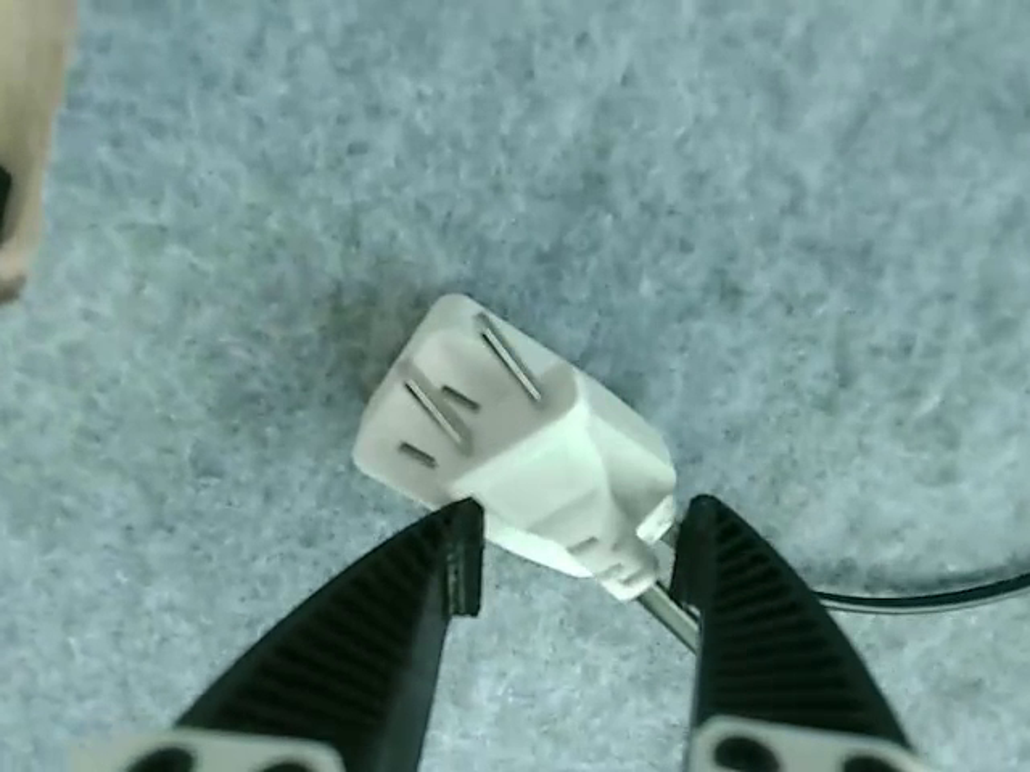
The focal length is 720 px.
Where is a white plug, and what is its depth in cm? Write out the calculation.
Pixel: (477, 414)
Endpoints: (390, 370), (670, 526)
Size in the image = sqrt((670 - 390)^2 + (526 - 370)^2) = 321 px
Real size: about 5.8 cm
Distance from the camera = focal length * real size / size in the image = 720 * 5.8 / 321 = 13.0 cm
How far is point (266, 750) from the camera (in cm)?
7.4
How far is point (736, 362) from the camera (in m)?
0.14
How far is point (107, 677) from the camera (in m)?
0.15
